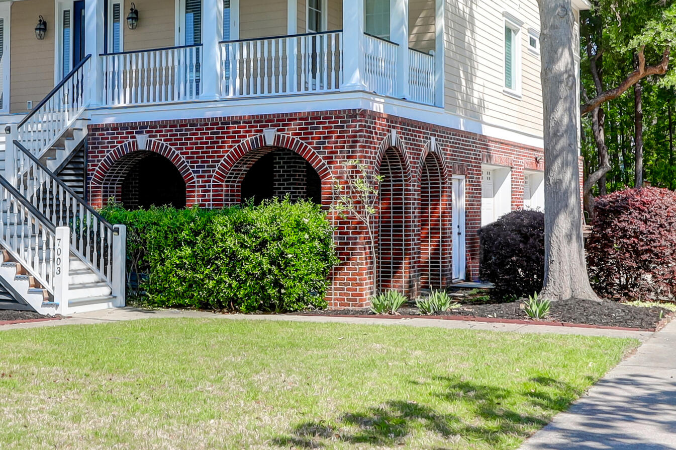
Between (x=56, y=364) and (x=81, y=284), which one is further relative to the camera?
(x=81, y=284)

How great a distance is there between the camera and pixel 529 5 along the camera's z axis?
2527cm

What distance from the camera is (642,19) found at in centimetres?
2833

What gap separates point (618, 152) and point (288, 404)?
3071 centimetres

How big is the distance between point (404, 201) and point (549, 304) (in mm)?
3383

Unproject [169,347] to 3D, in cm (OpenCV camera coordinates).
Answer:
(-170, 123, 1008)

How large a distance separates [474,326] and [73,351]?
5.10m

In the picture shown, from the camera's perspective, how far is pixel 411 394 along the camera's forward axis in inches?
312

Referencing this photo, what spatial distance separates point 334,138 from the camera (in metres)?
14.9

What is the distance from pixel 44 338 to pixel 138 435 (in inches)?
186

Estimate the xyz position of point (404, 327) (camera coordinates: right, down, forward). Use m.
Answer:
(0.77, 1.20, 12.28)

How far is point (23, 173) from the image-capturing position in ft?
48.0

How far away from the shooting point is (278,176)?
18006 mm

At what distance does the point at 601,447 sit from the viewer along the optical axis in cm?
665

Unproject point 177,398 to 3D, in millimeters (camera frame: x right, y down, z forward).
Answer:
(-1210, 1297, 7537)

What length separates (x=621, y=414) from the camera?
25.1ft

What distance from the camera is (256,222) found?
13926mm

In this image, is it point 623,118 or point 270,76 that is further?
point 623,118

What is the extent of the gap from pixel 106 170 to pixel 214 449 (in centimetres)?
1099

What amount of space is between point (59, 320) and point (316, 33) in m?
5.73

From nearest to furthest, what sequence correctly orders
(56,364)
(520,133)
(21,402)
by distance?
(21,402) < (56,364) < (520,133)

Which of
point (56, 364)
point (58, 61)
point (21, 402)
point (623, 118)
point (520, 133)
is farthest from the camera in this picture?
point (623, 118)

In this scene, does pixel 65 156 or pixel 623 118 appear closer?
pixel 65 156
